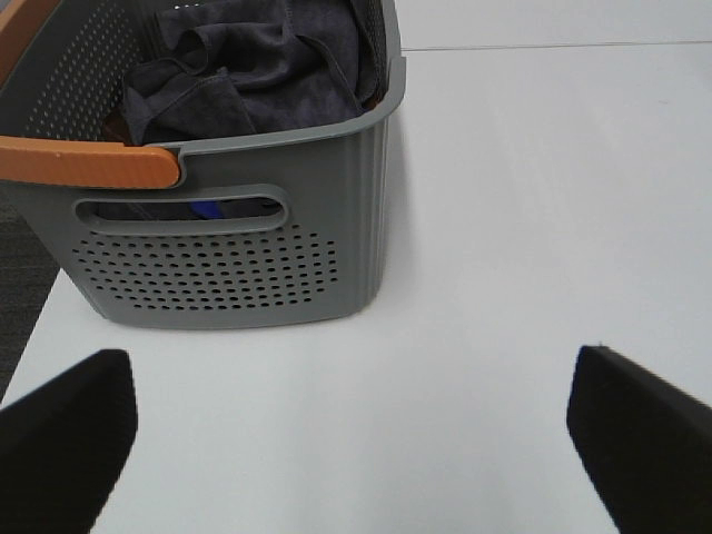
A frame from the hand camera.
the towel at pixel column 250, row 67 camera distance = 53.5 cm
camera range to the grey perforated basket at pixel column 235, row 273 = 36.5 cm
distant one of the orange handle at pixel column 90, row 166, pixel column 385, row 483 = pixel column 385, row 483
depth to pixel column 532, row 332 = 41.8 cm
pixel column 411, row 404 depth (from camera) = 38.3 cm
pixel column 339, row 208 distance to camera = 33.0 cm
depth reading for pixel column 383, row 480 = 35.0 cm
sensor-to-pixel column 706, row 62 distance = 66.1 cm
